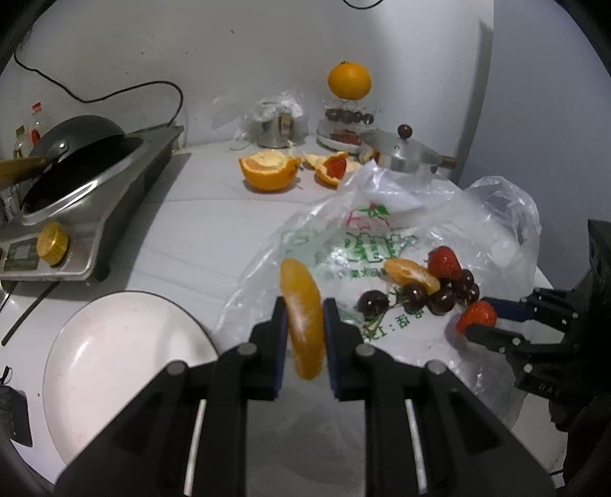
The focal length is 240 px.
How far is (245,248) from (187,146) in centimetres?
44.5

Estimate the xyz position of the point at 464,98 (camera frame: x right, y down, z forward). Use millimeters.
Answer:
(603, -557, 590)

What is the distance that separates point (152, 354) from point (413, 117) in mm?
849

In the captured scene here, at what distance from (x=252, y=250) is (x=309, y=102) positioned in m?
0.48

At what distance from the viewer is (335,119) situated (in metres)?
0.46

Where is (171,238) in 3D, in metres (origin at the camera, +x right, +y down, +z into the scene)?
(-0.167, -0.010, 0.260)

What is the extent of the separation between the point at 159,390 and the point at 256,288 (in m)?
0.14

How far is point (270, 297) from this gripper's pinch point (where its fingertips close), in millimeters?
65

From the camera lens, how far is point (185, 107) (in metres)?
0.45

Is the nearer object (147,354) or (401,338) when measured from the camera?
(147,354)

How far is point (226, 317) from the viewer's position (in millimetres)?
182

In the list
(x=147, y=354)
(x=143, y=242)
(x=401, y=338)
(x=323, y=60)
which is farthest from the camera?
(x=323, y=60)

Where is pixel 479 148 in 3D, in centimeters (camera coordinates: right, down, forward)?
(48.5, -27.2, 46.9)

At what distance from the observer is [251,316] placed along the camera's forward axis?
0.607 ft

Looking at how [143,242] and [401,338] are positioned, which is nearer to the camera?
[401,338]

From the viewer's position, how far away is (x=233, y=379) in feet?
0.20

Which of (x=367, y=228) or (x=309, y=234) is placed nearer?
(x=309, y=234)

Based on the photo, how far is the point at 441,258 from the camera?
0.635ft

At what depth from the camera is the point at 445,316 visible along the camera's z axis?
0.20m

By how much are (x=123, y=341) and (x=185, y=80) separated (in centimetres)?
56.1

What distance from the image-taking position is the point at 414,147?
0.38 metres

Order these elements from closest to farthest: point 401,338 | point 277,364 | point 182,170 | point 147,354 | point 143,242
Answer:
point 277,364
point 147,354
point 401,338
point 143,242
point 182,170

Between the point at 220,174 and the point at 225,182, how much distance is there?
38 millimetres

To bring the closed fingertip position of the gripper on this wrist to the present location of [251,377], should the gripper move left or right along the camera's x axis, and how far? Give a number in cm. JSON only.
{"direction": "left", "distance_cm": 1.7}

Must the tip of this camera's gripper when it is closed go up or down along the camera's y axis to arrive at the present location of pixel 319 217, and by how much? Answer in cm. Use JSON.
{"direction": "up", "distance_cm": 6.1}

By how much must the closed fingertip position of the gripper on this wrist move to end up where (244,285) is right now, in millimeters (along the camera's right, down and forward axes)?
(-51, -2, 64)

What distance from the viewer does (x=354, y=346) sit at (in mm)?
82
